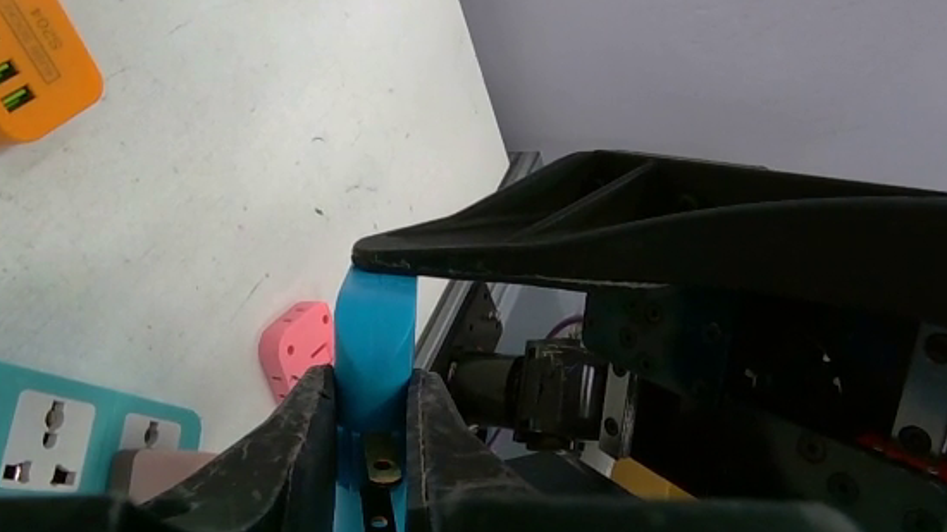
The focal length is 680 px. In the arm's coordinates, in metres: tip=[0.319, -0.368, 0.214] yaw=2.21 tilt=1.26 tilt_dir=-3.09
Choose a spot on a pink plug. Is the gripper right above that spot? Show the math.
Pink plug: pixel (298, 341)
Spot straight below the gripper: (0, 365)
Offset right in the image ≈ 0.185 m
Offset up in the image ≈ 0.004 m
Image right, in the arm's axes = (cos(yaw), sin(yaw)) = (cos(2.21), sin(2.21)) = (-0.597, 0.803)
Image up, in the arm's axes = (-sin(yaw), cos(yaw)) = (-0.803, -0.597)
Move = offset right × image right + offset up × image up = 0.185 × (-0.597, 0.803) + 0.004 × (-0.803, -0.597) = (-0.114, 0.146) m
Goal = tip + move = (0.319, -0.368) + (-0.114, 0.146) = (0.205, -0.222) m
Length of the move = √((-0.114)² + 0.146²) = 0.185 m
Lined up (within 0.02 m)? 0.185 ≥ 0.02, so no
